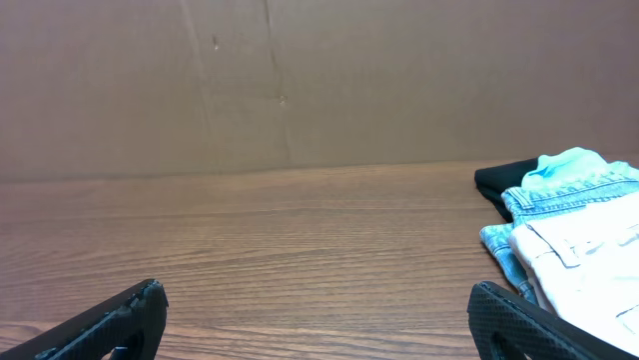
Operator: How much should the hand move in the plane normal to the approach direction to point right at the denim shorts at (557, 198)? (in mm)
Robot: 272 right and 100 down
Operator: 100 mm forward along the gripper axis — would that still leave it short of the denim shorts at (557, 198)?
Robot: yes
